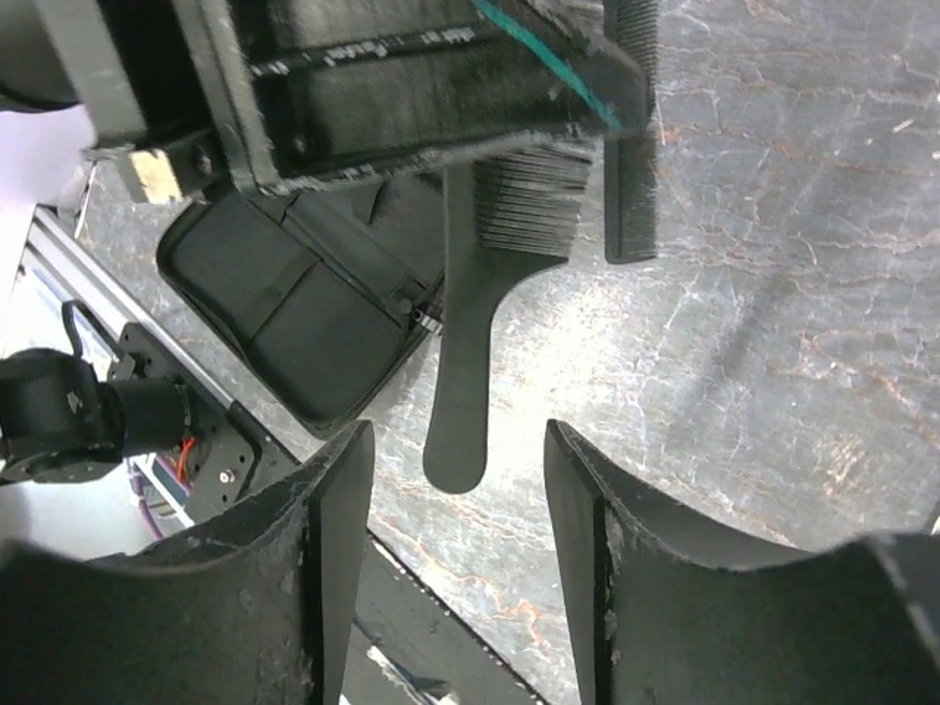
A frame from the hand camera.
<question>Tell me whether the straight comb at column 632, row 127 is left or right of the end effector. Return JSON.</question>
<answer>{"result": "right"}</answer>
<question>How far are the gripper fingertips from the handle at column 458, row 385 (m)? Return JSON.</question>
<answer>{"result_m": 0.013}</answer>
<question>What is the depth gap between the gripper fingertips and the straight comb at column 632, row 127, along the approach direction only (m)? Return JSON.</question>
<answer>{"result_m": 0.036}</answer>
